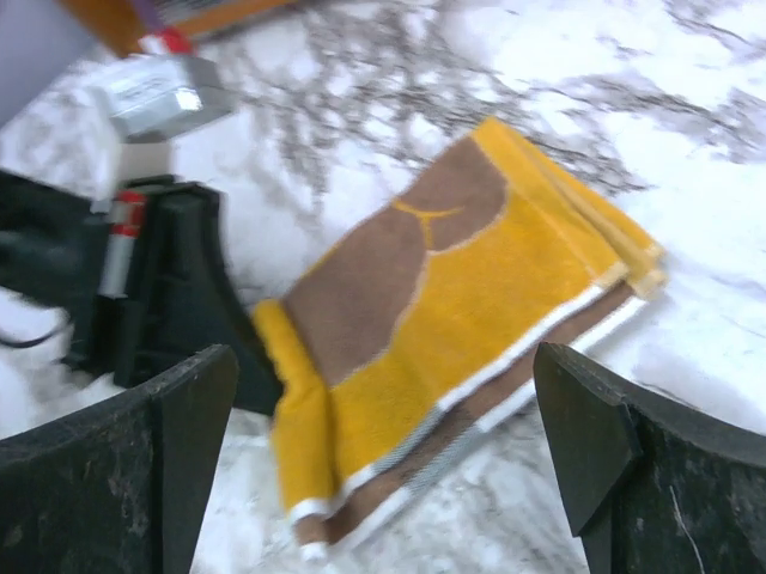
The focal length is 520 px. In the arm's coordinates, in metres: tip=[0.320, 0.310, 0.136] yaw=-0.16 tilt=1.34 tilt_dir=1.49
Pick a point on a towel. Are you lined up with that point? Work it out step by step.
Towel: at (499, 263)
Where the gripper would land, going straight down: (468, 425)
Error right in the picture ≈ 0.023 m
Error up in the picture ≈ 0.075 m
Picture right, in the arm's axes = (cos(yaw), sin(yaw)) = (cos(-0.16), sin(-0.16)) = (0.987, -0.159)
Picture up, in the arm's axes = (-sin(yaw), cos(yaw)) = (0.159, 0.987)
Move = error right × picture right + error up × picture up = 0.023 × (0.987, -0.159) + 0.075 × (0.159, 0.987) = (0.035, 0.070) m
Target = tip + move = (0.320, 0.310) + (0.035, 0.070) = (0.355, 0.380) m
Length of the move = √(0.035² + 0.070²) = 0.078 m
Lined up (within 0.02 m)? 0.078 ≥ 0.02, so no
